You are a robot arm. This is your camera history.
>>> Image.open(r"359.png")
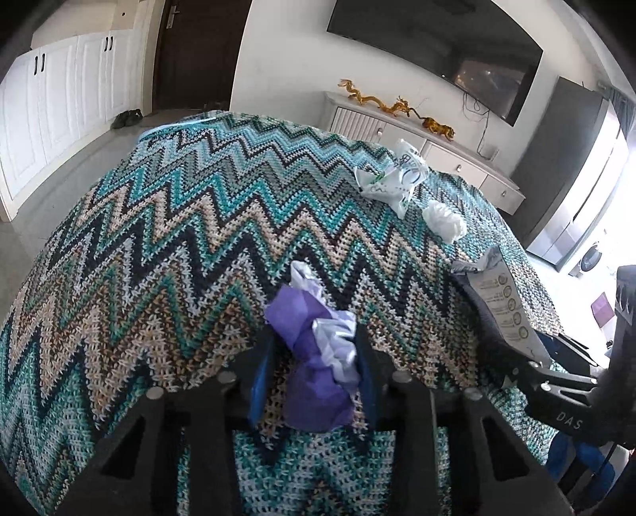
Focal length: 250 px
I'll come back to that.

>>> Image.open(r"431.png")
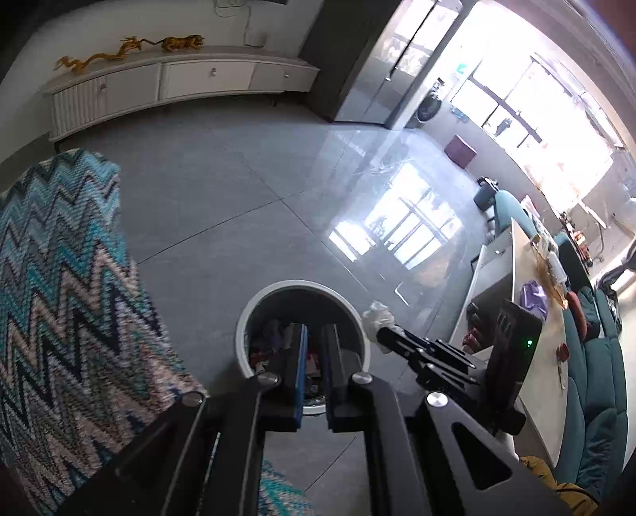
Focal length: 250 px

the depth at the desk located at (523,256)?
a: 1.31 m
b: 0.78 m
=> b
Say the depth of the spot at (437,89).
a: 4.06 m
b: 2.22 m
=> b
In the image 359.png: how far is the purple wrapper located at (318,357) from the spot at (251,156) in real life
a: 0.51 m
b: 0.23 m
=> b
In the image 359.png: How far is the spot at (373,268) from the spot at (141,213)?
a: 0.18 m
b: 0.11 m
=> a
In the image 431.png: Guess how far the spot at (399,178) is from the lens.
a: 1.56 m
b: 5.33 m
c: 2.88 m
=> a
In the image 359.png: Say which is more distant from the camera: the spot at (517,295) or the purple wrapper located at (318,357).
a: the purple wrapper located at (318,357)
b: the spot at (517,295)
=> b
